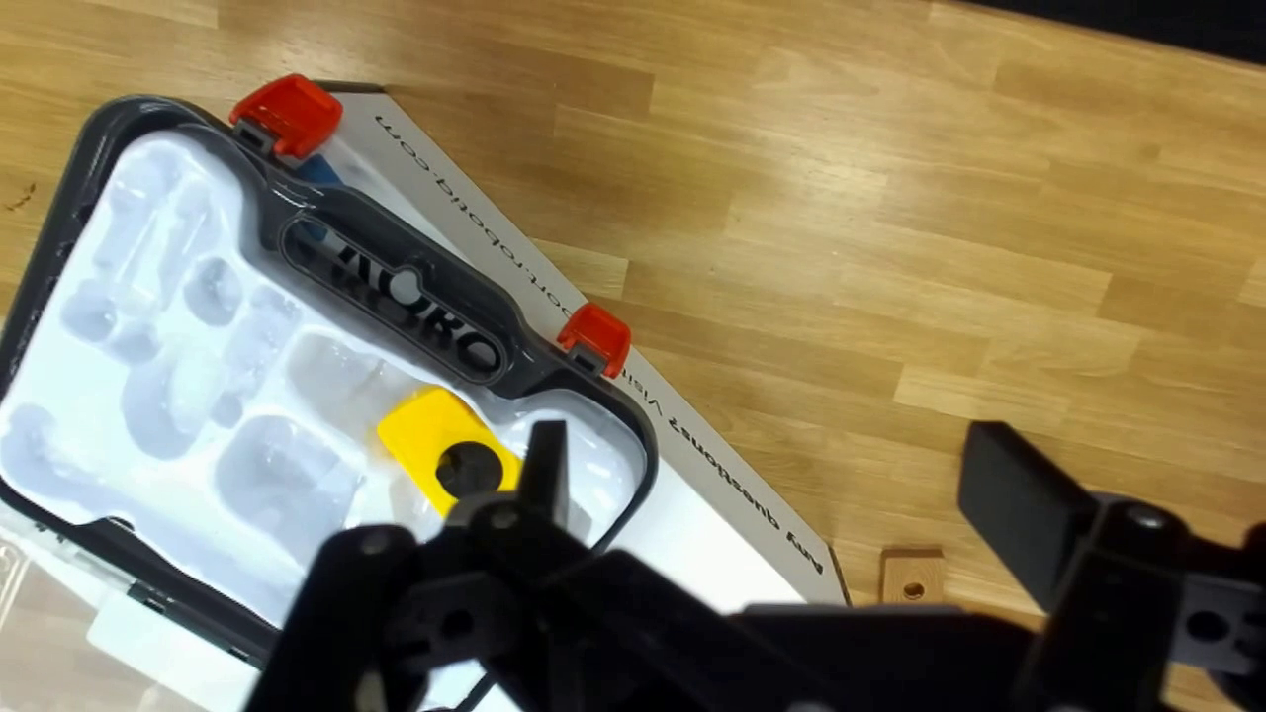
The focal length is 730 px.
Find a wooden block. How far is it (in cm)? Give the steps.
Location: (912, 567)
Endpoints: (880, 576), (944, 576)
Size in pixels = 944 − 880 = 64 px
Actual size ≈ 4.4 cm
Depth = focal length × actual size / size in pixels = 730 × 4.4 / 64 = 50.2 cm
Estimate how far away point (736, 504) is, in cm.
41.8
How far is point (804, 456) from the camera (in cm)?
49.0
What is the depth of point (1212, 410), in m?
0.46
